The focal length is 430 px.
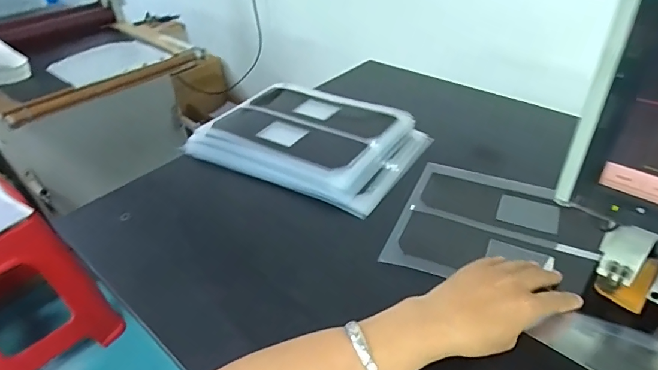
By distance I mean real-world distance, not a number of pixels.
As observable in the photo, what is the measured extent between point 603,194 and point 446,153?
2.463ft

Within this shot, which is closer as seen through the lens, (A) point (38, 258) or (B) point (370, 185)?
(B) point (370, 185)

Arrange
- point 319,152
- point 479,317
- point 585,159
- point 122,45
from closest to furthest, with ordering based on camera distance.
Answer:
point 585,159
point 479,317
point 319,152
point 122,45

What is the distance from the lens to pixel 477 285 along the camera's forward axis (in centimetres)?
37.9

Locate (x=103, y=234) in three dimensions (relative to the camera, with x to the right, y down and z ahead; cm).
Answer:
(-28.1, 6.2, 53.0)

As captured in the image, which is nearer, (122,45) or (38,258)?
(38,258)

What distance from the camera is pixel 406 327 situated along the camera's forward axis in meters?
0.342

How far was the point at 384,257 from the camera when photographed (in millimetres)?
478

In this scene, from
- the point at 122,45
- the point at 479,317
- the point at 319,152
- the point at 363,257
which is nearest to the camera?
the point at 479,317

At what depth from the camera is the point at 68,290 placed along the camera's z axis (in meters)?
1.093

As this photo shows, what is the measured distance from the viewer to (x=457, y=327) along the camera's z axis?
13.79 inches

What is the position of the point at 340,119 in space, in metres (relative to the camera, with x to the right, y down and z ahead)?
(0.019, -0.105, 0.684)

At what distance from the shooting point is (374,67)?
92.1cm

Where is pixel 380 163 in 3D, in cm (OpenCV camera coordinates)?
(7.3, -3.1, 60.0)

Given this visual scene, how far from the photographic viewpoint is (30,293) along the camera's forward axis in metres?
1.313

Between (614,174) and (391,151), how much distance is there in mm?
344

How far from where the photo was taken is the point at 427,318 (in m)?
0.350

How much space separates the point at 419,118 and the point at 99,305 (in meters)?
0.983

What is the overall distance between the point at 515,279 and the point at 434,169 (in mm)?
231

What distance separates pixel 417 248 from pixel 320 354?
30.6cm

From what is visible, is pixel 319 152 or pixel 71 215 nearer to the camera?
pixel 71 215

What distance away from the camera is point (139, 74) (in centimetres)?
113.0

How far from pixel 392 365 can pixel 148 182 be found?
404 millimetres
